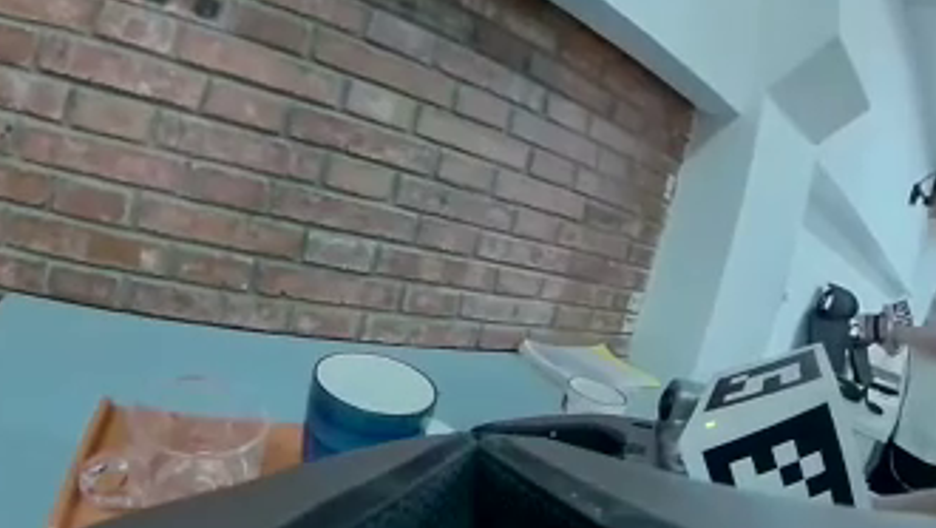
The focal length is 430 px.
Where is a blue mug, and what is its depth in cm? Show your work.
Pixel: (364, 398)
Edge pixels: (307, 407), (432, 407)
Size in the image = 432 - 307 = 125 px
Physical size ≈ 6.9 cm
Distance = focal length · physical size / size in the image = 430 · 6.9 / 125 = 23.7 cm
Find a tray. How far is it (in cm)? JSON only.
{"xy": [106, 430], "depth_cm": 21.9}
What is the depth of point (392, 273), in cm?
70.0
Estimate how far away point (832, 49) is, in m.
0.735
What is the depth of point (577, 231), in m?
0.885
